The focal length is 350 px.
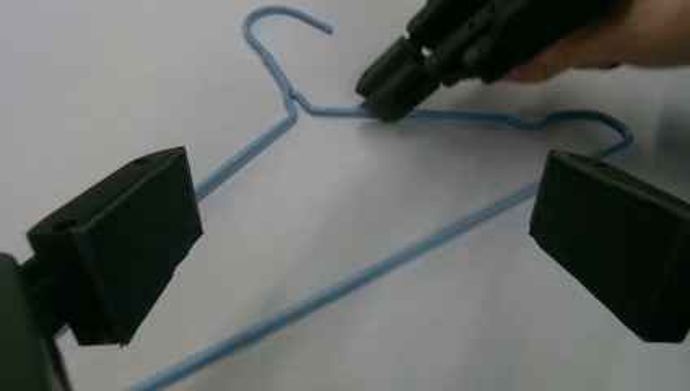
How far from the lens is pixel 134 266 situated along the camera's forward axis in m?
0.068

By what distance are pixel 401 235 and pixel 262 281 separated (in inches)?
2.79

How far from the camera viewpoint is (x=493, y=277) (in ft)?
0.573

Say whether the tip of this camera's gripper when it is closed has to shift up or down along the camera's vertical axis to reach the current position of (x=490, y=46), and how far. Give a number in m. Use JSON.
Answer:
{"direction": "up", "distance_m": 0.057}

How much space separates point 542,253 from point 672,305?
0.132 meters

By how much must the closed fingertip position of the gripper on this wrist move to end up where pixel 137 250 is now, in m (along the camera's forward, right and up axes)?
(-0.039, -0.045, -0.015)

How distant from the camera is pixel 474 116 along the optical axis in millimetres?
228

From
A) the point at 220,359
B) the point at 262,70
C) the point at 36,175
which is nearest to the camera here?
the point at 220,359

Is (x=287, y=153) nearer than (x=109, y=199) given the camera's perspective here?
No

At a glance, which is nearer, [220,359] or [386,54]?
[220,359]

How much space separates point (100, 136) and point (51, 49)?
76 mm

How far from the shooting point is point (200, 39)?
229 millimetres

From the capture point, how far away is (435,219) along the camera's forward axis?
18.7 centimetres

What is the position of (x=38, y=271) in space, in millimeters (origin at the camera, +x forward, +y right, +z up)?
(57, -50, -12)

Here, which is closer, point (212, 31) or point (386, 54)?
point (386, 54)

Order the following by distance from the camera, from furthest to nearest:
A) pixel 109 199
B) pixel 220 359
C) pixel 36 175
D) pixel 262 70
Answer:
1. pixel 262 70
2. pixel 36 175
3. pixel 220 359
4. pixel 109 199

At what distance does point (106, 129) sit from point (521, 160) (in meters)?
0.237

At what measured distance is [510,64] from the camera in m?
0.149

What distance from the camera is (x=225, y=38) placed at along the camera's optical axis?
233 mm

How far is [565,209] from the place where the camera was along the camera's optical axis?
8.2 centimetres

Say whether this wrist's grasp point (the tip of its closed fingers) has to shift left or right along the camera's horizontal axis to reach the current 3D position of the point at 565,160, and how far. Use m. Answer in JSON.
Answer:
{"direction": "right", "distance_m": 0.046}

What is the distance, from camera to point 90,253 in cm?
5.8

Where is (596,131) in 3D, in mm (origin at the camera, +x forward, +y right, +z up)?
(239, 171, 44)

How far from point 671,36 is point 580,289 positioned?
4.68 inches

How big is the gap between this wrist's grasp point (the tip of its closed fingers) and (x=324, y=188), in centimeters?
8.1

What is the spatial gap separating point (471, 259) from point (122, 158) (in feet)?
0.604

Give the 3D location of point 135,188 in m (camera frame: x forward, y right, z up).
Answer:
(0.069, -0.041, 0.002)
